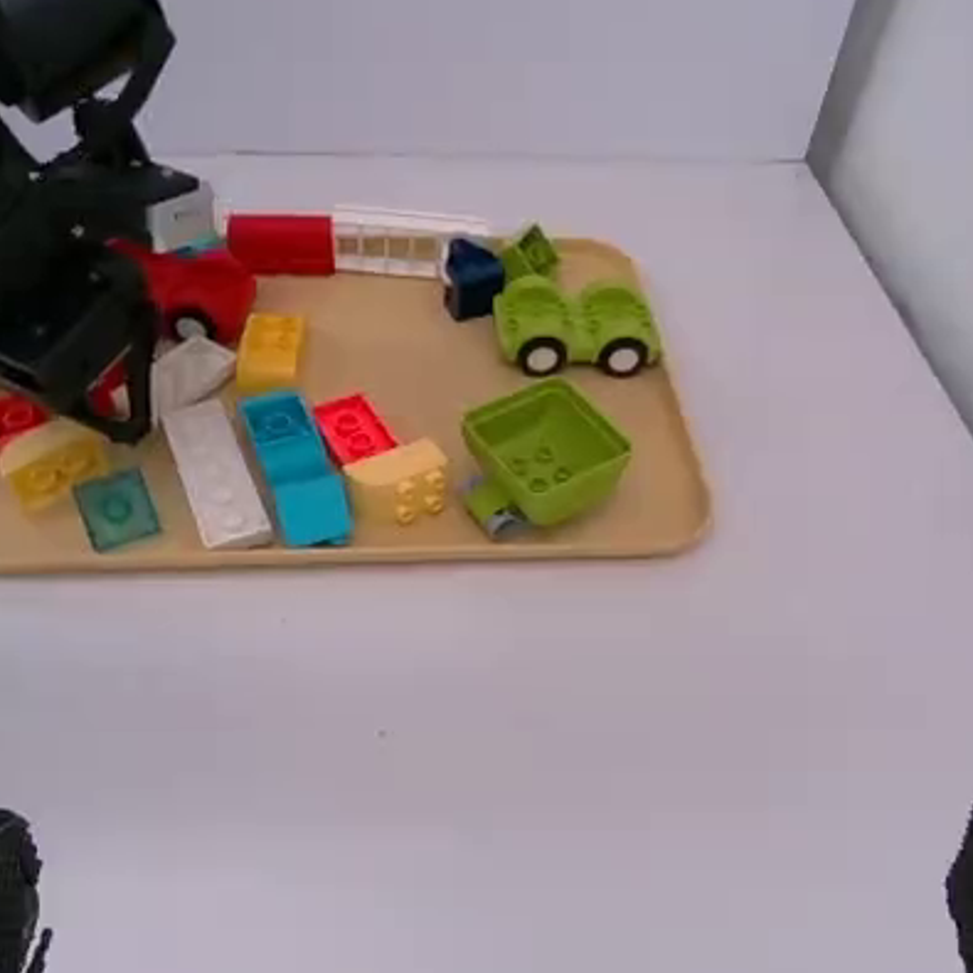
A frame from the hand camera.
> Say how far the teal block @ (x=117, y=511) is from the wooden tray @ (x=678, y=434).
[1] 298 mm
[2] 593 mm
[1] 298 mm
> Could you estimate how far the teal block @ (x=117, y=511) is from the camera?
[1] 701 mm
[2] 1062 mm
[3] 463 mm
[3] 463 mm
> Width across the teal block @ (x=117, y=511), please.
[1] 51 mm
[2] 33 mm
[2] 33 mm
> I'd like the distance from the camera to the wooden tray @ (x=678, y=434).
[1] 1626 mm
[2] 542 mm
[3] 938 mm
[2] 542 mm
